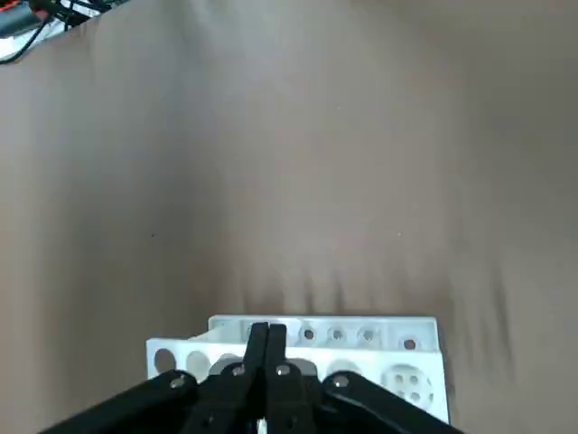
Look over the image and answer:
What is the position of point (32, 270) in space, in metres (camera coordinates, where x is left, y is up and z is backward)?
(0.355, -0.072, -0.479)

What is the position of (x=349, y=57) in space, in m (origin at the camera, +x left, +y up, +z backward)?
(-0.056, 0.152, -0.329)

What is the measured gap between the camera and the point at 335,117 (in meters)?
0.33

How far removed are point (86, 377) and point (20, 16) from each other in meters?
0.52

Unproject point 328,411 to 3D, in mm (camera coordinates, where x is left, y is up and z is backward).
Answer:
(-11, -56, -100)

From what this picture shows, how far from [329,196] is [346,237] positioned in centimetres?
4.1

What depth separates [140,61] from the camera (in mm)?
428

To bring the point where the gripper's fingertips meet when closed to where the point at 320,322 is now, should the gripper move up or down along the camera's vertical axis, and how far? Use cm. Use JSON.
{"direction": "down", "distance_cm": 4.1}

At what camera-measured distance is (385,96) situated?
31.5 cm

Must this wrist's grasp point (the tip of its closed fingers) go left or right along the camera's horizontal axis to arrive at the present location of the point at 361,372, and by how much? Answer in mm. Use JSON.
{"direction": "right", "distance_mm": 53}

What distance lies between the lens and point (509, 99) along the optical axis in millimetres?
278

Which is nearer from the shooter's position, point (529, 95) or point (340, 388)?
point (340, 388)

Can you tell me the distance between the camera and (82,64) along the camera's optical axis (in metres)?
0.47

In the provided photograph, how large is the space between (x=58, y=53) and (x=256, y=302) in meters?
0.45

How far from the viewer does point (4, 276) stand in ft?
1.64

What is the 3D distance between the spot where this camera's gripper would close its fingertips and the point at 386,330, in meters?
0.17

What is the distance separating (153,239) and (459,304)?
321 mm

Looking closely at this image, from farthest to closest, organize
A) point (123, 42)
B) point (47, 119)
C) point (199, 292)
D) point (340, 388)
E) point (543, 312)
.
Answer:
point (47, 119) > point (123, 42) > point (199, 292) > point (543, 312) > point (340, 388)

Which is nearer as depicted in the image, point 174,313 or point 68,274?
point 174,313

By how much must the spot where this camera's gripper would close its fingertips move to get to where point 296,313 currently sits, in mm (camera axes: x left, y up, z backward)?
(-15, -36, -179)

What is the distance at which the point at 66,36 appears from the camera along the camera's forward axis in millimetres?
481

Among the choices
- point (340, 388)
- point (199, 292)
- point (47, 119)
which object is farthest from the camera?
point (47, 119)

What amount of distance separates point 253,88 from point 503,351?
33.0cm

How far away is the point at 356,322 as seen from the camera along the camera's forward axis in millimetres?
309

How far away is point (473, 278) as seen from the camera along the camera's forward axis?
281 mm

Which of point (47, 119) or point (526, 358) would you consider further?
point (47, 119)

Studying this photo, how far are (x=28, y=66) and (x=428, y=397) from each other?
644 millimetres
